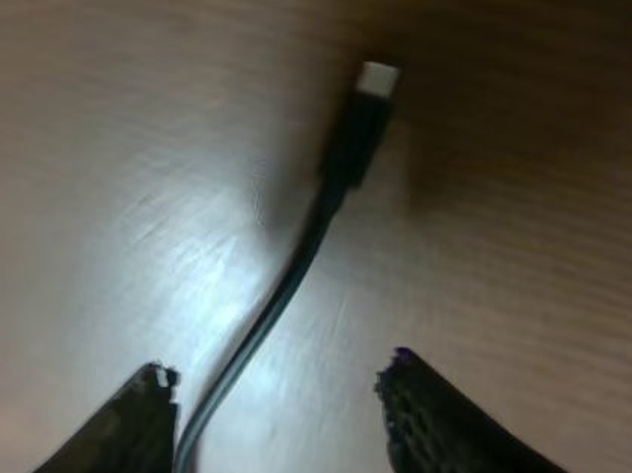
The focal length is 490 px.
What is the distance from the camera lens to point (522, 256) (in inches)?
5.32

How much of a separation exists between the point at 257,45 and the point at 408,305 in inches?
3.19

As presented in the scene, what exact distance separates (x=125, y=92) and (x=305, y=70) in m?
0.049

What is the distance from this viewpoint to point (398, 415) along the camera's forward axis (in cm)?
7.7

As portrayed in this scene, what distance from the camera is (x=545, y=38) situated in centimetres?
11.8

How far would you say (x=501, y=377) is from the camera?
147mm

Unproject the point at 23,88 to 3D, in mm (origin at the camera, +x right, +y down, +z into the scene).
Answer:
(-83, -42, 128)

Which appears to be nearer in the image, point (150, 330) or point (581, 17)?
point (581, 17)

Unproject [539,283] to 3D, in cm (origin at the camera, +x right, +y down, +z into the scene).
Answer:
(5.9, 1.3, 13.7)

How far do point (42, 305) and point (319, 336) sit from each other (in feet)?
0.292

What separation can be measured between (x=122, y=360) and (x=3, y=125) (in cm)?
8.1

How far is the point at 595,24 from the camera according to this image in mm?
117

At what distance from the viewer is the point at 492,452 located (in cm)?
6.8

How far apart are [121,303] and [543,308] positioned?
4.79 inches

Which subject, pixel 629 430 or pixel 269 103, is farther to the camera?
pixel 629 430

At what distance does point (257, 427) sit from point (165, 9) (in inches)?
5.01

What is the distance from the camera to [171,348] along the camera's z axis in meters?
0.151

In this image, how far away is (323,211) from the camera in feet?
0.436

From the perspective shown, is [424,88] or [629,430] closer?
[424,88]

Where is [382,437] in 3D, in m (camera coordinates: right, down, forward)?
(0.010, 0.032, 0.081)

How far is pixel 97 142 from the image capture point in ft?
0.433
